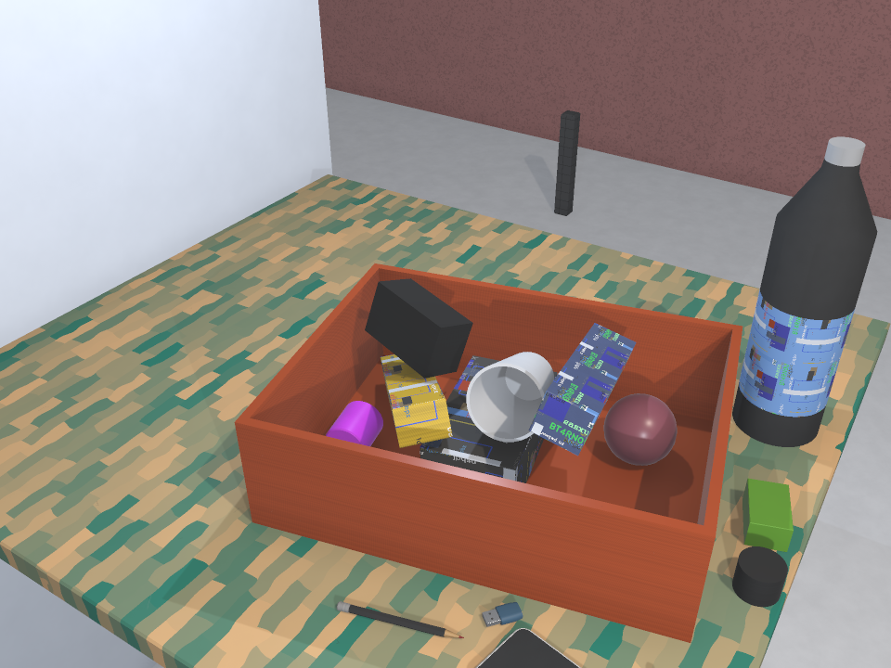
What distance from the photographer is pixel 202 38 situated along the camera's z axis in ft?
3.869

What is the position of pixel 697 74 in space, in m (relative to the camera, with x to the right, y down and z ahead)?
(0.896, -0.923, 3.082)

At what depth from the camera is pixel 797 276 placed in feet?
2.609

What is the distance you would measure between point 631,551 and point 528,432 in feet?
0.494

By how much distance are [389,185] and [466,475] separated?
2.597m

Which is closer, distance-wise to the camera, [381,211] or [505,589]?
[505,589]

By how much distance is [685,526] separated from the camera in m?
0.638

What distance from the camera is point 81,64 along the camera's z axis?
3.395 feet

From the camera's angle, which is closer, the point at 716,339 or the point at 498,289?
the point at 716,339

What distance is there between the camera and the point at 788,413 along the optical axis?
87.0 centimetres

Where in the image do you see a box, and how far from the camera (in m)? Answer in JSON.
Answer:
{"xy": [415, 404], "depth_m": 0.773}

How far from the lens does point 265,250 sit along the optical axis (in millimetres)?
1261

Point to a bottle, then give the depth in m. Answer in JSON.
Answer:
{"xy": [807, 301], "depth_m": 0.802}

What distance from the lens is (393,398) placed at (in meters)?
0.802

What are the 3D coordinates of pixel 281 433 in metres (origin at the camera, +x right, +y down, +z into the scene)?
(-0.138, 0.084, 0.730)

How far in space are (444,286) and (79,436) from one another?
418mm

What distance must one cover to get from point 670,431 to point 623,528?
0.202 metres

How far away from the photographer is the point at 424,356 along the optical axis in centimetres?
83.6

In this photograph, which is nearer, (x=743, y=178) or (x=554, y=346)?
(x=554, y=346)
